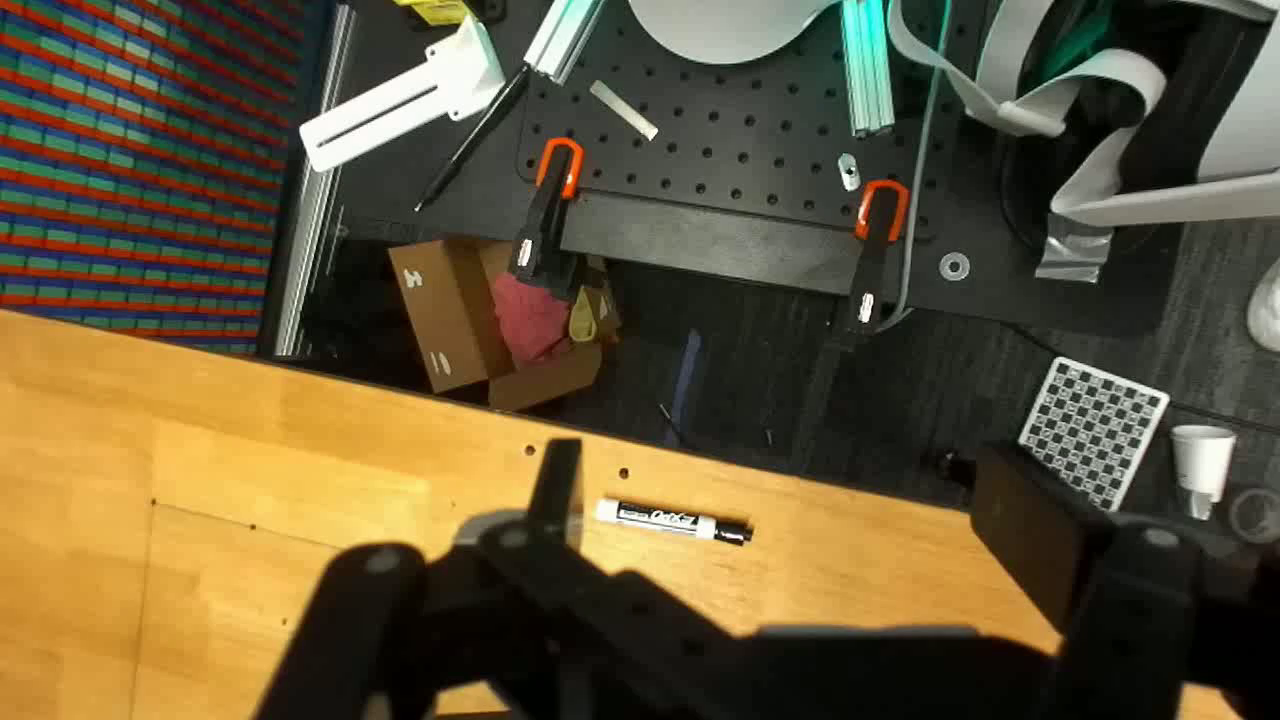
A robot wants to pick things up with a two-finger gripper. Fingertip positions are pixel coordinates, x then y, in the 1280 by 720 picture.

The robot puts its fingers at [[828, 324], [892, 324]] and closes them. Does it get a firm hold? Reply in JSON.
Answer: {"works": true}

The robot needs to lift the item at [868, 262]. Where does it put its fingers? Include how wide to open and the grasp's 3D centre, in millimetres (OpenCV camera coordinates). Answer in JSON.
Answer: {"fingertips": [[843, 254], [908, 260]], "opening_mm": 43, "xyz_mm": [162, -74, 509]}

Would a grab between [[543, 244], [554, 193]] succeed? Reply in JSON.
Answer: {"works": false, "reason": "too_narrow"}

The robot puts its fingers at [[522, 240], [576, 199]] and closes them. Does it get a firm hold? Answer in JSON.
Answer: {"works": false, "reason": "finger_hits_object"}

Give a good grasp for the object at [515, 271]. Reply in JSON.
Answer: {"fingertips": [[524, 212], [572, 226]]}

